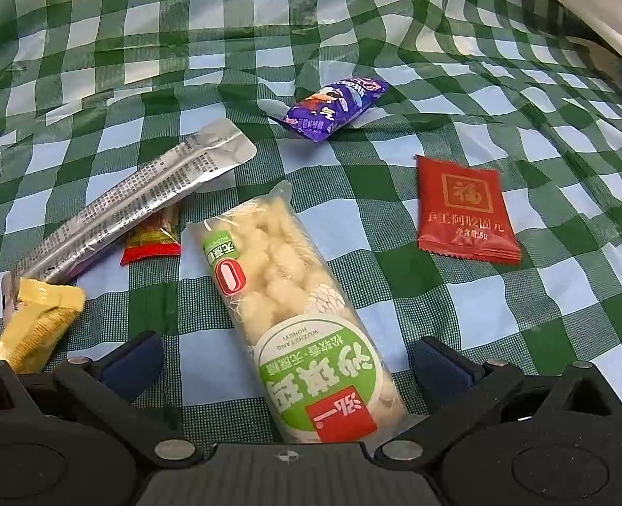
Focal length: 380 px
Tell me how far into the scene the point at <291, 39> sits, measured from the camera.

Around 31.3 cm.

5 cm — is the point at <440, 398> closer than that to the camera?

Nope.

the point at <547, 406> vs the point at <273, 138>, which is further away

The point at <273, 138>.

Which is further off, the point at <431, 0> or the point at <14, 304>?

The point at <431, 0>.

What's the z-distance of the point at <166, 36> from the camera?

Around 28.8 cm.

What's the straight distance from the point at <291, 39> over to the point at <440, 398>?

Around 31.9 cm.

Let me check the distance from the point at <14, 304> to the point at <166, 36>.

Around 26.1 cm.

